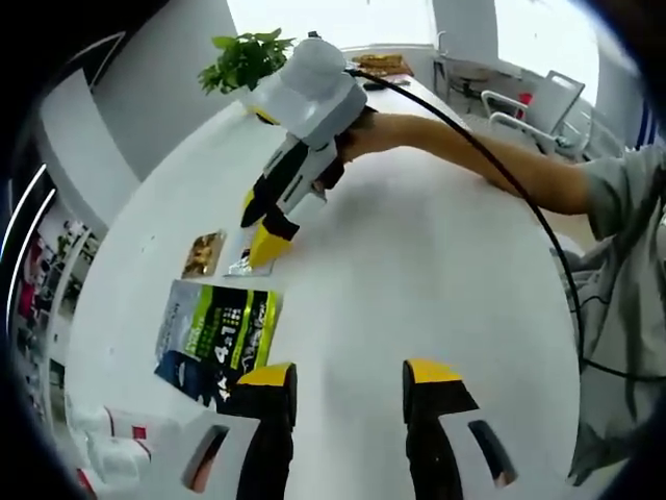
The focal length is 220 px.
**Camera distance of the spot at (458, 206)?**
207 mm, roughly.

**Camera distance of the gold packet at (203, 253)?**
240 mm, roughly.

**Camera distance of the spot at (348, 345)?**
155 mm, roughly.

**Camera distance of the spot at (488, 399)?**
110 mm, roughly.

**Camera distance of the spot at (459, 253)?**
177 mm, roughly.

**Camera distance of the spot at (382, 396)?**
130 mm, roughly.

